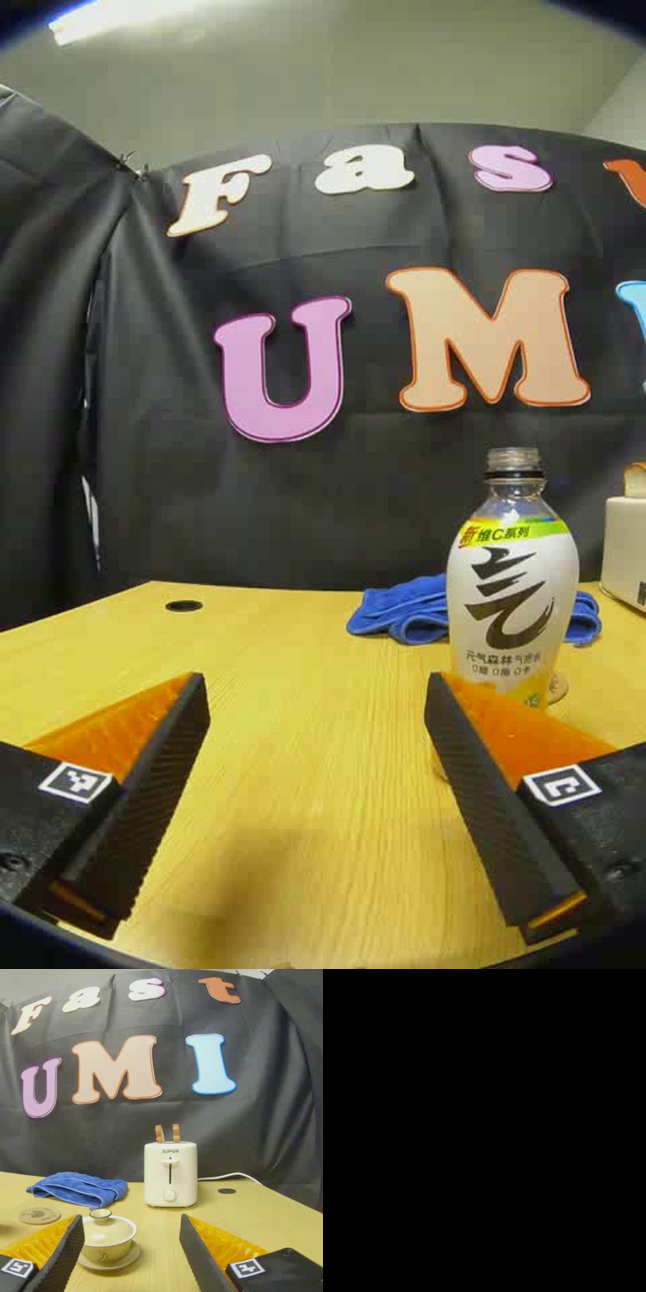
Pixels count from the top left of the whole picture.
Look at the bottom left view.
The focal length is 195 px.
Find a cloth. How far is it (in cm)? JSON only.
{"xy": [79, 1189], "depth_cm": 50.0}
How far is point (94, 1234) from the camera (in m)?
0.210
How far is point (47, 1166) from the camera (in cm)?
87.6
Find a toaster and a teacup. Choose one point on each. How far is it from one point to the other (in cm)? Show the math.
Toaster: pixel (170, 1173), depth ≈ 45.2 cm
Teacup: pixel (108, 1239), depth ≈ 20.4 cm
Gap in the image plane ≈ 12.0 cm
Depth gap = 45.2 − 20.4 = 24.8 cm
Distance = √(gap in the image plane² + depth gap²) = √(12.0² + 24.8²) = 27.6 cm
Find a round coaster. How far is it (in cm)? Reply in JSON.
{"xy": [39, 1215], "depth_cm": 36.8}
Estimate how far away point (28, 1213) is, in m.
0.367
